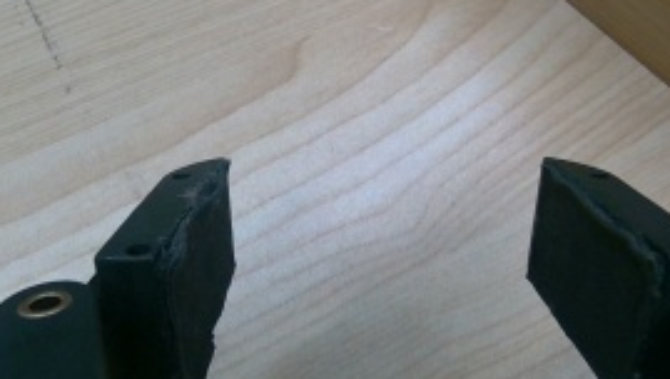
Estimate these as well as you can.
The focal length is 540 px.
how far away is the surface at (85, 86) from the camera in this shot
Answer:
16.6 centimetres
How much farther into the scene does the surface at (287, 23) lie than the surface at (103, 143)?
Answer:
2.5 centimetres
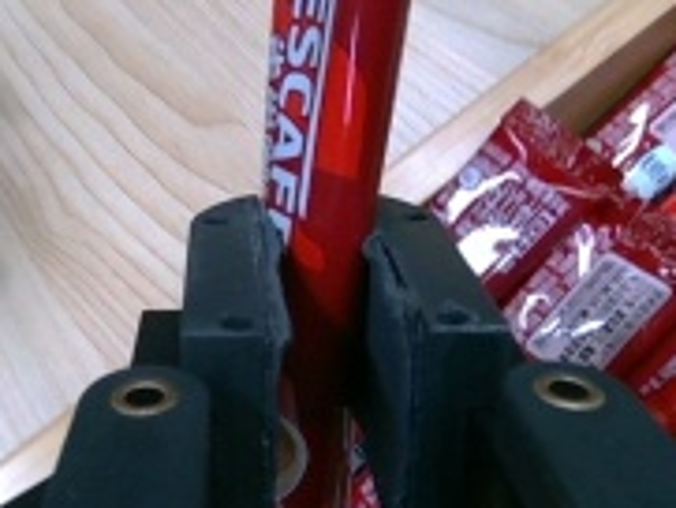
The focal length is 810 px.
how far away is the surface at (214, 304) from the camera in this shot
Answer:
7.8 centimetres
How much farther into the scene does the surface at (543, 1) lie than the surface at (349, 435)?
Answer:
19.6 centimetres
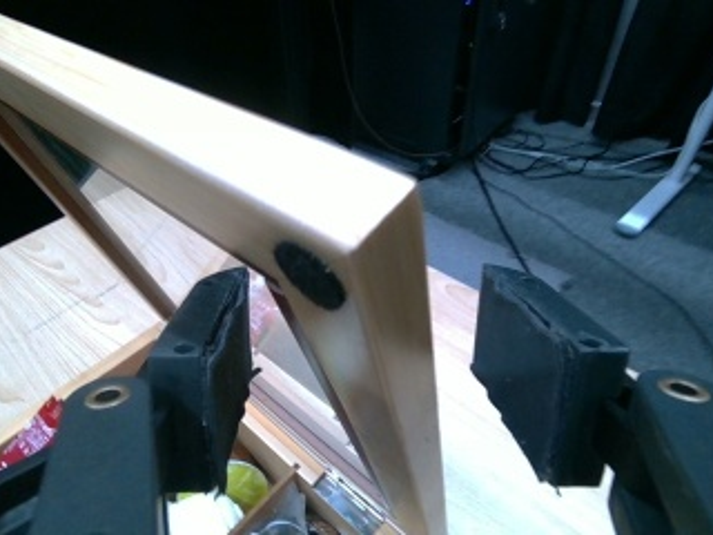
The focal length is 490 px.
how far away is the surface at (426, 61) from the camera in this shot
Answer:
148.3 centimetres
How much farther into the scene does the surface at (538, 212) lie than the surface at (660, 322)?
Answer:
35.3 centimetres
